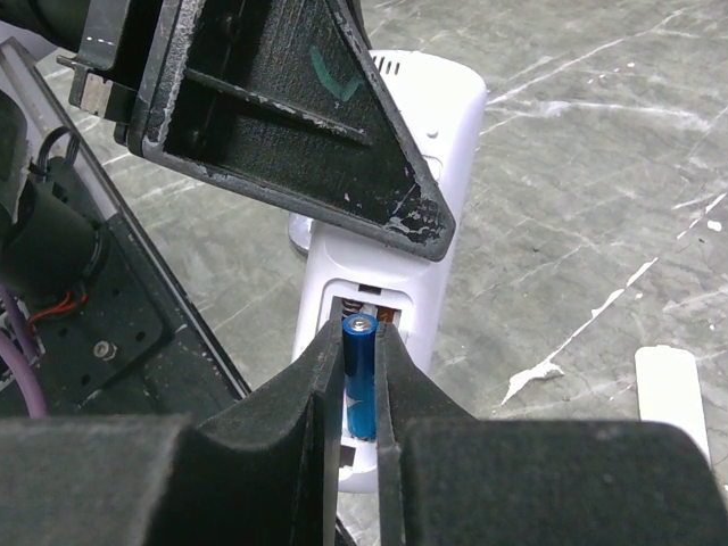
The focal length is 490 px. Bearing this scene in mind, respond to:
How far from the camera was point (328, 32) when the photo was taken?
0.421 feet

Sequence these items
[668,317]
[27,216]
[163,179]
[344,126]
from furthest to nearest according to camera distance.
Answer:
1. [163,179]
2. [27,216]
3. [668,317]
4. [344,126]

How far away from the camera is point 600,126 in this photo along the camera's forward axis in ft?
1.01

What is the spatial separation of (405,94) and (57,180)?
0.34 metres

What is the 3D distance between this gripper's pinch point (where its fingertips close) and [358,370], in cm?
3.9

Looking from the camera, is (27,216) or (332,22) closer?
(332,22)

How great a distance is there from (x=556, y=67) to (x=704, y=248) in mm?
157

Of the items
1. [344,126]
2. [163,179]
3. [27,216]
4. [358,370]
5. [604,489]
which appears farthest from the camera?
[163,179]

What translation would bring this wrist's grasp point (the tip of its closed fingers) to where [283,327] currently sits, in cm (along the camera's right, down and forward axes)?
(-4.7, 1.4, 14.6)

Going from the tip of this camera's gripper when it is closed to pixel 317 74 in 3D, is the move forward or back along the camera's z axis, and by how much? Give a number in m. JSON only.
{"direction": "back", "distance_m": 0.019}

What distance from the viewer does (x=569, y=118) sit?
31.4 centimetres

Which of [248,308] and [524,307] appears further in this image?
[248,308]

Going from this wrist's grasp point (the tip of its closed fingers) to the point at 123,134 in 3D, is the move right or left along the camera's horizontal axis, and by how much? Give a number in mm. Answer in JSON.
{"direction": "left", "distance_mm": 63}

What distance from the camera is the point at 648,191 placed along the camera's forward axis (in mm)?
281

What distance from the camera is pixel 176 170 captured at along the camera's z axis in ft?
0.41

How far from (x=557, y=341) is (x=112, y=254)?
28.9 cm

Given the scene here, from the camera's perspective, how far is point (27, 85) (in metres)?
0.46

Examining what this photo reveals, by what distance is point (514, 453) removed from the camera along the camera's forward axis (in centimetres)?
3.1

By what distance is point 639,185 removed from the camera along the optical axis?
28.4 cm

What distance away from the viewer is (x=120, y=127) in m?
0.13

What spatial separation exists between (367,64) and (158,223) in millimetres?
269

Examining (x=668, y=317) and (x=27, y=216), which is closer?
(x=668, y=317)

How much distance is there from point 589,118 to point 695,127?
61 millimetres

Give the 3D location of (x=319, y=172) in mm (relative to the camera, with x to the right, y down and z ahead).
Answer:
(-12, -27, 134)

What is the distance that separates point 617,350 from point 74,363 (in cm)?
31.3

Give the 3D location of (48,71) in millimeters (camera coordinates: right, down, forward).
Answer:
(-293, -188, 463)

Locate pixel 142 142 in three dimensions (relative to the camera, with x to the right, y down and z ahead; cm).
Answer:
(-5.5, -3.2, 12.4)
